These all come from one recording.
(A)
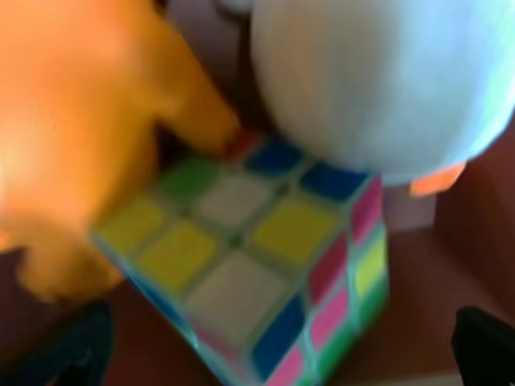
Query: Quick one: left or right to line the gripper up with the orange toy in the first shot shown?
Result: left
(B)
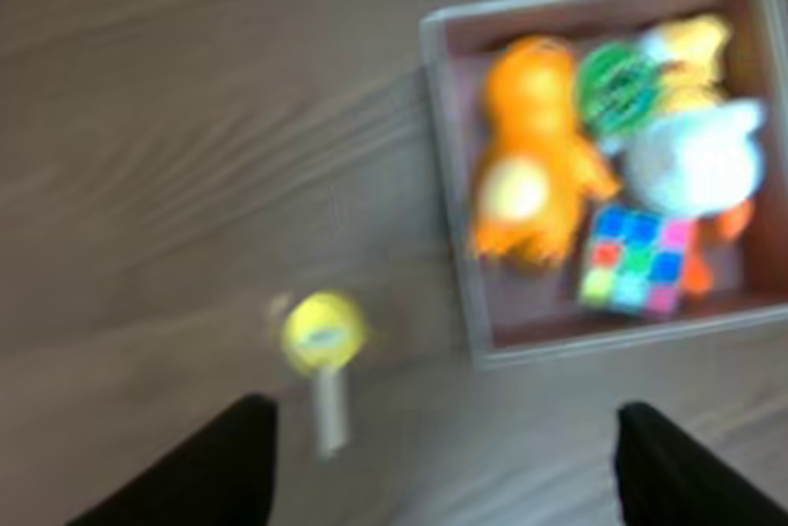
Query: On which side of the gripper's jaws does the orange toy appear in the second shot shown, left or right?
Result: right
